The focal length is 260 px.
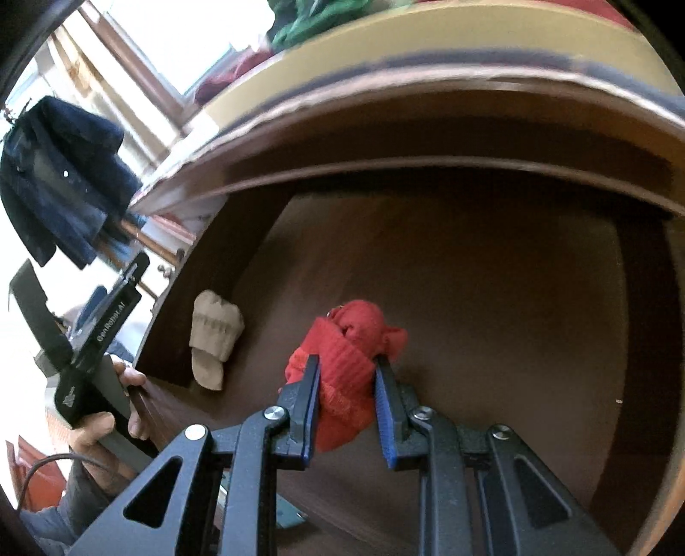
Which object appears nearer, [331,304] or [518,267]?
[518,267]

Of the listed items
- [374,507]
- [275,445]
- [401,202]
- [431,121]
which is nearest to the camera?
[275,445]

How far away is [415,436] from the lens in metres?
0.069

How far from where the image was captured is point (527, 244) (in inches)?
6.83

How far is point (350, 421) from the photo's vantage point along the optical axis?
0.314 ft

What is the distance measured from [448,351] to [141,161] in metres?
1.607

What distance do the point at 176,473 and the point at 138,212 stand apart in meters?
0.578

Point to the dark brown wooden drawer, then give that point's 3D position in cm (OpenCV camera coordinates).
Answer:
[492,300], at (10.7, 0.4, 16.9)

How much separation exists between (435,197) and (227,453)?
257 mm

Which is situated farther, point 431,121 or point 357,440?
point 357,440

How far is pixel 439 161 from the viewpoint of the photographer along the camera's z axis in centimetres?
11.3

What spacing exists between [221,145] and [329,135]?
0.285ft

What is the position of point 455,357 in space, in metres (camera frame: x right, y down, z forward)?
(0.074, 0.042, 0.163)

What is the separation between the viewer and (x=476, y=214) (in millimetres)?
208

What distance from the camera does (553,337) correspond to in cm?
13.5

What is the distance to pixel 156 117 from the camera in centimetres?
84.1

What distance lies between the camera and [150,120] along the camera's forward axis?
0.821 metres

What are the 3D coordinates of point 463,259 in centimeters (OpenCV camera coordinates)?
(9.5, -2.8, 19.4)
